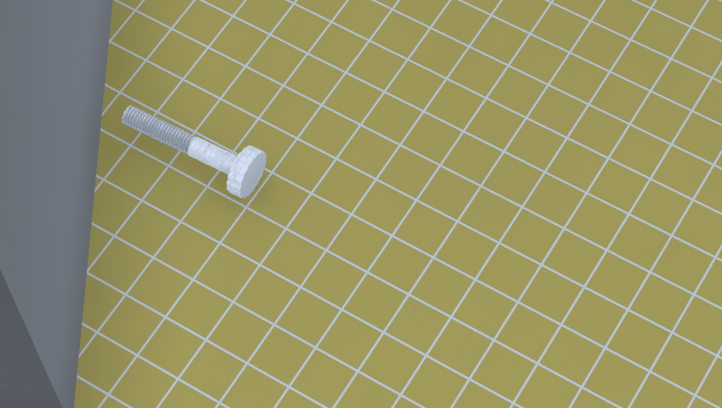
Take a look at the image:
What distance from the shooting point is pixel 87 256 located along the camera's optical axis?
0.62 m

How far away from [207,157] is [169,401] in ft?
0.31

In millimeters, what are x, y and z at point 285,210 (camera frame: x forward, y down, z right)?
(627, 2, -28)

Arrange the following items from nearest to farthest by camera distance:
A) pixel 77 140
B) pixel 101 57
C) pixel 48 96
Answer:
1. pixel 48 96
2. pixel 77 140
3. pixel 101 57

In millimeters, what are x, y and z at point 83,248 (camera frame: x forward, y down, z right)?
(609, 16, -100)

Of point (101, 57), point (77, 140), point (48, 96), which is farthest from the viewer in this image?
point (101, 57)

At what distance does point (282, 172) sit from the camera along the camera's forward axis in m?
0.64

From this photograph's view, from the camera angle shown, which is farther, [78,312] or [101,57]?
[101,57]

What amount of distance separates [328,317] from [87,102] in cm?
11.9

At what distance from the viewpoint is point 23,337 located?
521mm

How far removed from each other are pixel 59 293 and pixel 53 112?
0.06 m

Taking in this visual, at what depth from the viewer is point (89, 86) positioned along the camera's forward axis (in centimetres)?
62.4

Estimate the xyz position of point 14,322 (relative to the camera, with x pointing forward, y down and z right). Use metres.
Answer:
(0.511, 0.036, -0.105)

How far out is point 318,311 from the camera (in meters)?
0.61

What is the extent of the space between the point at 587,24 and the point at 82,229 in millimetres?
214

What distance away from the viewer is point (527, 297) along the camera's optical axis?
0.61 m

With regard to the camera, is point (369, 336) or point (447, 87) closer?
point (369, 336)

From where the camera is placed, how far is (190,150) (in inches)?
24.68

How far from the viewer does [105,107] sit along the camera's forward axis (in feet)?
2.14

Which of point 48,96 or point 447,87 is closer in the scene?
point 48,96

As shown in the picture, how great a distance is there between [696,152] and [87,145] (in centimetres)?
22.7

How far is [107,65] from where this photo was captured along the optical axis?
66.1 centimetres

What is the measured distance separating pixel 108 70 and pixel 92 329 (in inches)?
4.40
